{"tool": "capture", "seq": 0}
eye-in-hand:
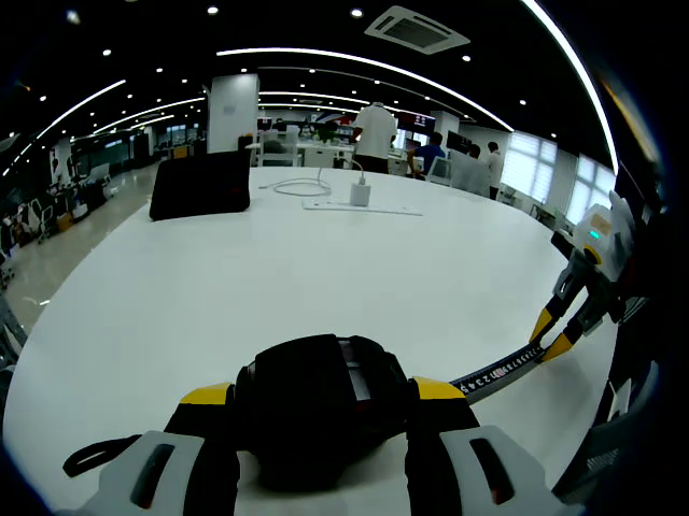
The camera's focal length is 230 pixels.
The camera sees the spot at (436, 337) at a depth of twenty-one centimetres.
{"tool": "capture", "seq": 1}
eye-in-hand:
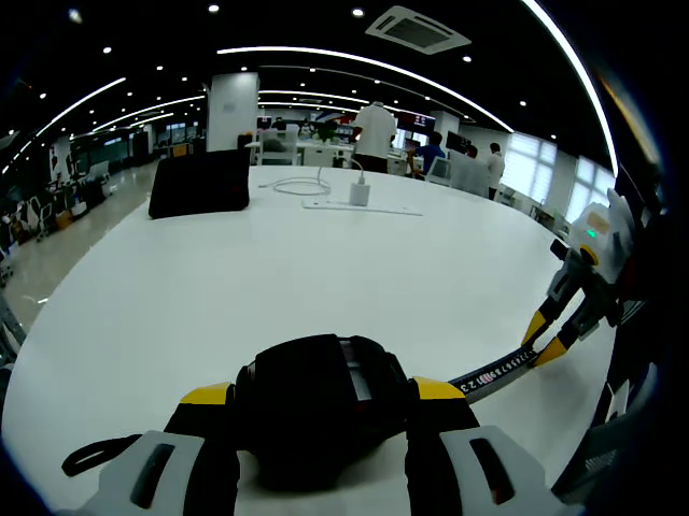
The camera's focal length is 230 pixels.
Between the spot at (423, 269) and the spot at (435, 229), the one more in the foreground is the spot at (423, 269).
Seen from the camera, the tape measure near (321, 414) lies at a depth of seven centimetres.
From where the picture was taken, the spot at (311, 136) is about three hundred forty-three centimetres away.
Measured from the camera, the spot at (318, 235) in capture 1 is thirty-five centimetres away.
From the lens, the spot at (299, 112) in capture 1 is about five hundred six centimetres away.
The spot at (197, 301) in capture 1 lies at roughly twenty-one centimetres from the camera.
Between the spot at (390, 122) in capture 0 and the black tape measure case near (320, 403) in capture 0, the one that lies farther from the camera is the spot at (390, 122) in capture 0.
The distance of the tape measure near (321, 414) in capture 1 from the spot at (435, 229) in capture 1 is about forty-eight centimetres.
